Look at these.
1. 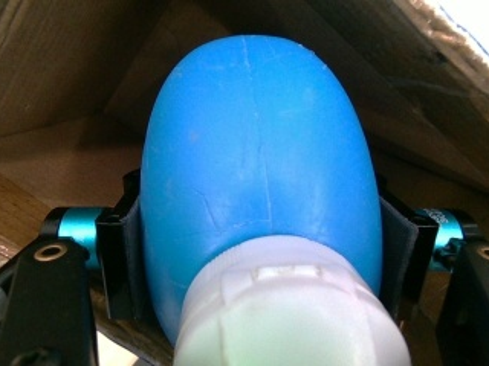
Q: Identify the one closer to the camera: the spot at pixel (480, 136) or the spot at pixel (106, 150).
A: The spot at pixel (480, 136) is closest.
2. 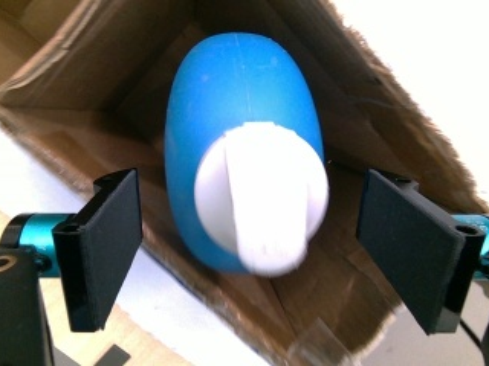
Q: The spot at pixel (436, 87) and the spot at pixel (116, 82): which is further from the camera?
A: The spot at pixel (436, 87) is deeper.
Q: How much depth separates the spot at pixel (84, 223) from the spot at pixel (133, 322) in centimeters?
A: Looks like 23.0 cm.
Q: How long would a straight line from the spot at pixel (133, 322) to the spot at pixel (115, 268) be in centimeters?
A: I get 25.1 cm.
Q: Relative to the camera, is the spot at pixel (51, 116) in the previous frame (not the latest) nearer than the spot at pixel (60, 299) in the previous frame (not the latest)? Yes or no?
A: No.
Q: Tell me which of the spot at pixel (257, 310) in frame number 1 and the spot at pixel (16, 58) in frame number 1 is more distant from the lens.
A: It's the spot at pixel (16, 58) in frame number 1.
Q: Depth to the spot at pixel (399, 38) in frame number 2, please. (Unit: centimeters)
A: Looks like 27.5 cm.
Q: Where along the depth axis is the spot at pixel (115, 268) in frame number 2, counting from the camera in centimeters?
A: 7.7 cm from the camera.
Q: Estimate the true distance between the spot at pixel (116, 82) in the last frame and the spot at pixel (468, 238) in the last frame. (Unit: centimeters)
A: approx 18.6 cm
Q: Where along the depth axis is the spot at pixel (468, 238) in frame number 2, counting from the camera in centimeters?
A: Somewhere near 6.8 cm.
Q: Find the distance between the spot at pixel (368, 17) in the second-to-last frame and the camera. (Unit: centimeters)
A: Depth: 7.3 cm.
